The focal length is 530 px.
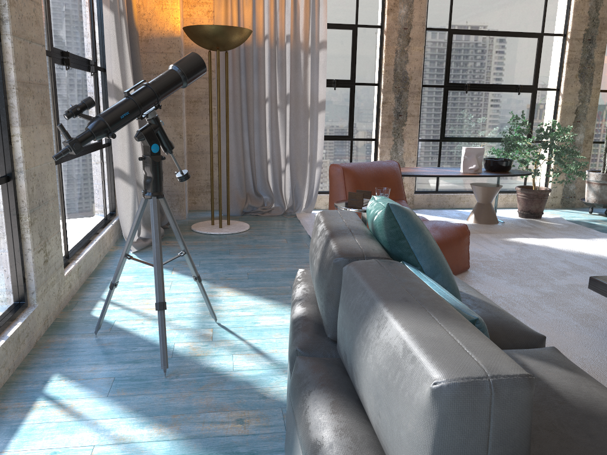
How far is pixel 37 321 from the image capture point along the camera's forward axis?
8.54 feet

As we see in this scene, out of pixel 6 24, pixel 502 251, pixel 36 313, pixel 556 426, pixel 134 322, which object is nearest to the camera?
pixel 556 426

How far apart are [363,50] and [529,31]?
6.58ft

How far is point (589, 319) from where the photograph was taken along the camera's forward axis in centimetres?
299

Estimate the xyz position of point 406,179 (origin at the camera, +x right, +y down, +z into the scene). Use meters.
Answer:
(1.22, -0.57, 6.24)

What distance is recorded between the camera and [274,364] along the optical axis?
2.43 meters

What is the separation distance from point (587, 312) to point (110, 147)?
12.7 feet

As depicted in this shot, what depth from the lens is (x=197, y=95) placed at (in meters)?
5.70

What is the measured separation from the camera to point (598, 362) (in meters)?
2.47

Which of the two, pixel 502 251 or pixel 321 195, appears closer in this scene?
pixel 502 251

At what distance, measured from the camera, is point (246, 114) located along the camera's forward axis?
5.68 metres

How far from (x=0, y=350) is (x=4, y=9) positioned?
58.1 inches

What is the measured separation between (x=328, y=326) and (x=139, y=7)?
14.0 ft

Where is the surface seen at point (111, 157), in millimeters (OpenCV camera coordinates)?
(-1694, -619, 4630)

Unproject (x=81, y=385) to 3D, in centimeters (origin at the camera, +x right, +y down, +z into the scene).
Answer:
(-93, 66, 221)

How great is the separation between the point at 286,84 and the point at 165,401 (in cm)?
424

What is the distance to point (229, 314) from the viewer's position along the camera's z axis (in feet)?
9.82

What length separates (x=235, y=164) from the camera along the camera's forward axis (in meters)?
5.70

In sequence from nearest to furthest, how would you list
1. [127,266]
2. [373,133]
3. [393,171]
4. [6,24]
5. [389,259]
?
[389,259]
[6,24]
[127,266]
[393,171]
[373,133]

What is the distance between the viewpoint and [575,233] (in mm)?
5167

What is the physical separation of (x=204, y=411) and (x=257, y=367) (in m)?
0.40

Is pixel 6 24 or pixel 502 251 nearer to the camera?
pixel 6 24

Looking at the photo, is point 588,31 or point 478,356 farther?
point 588,31
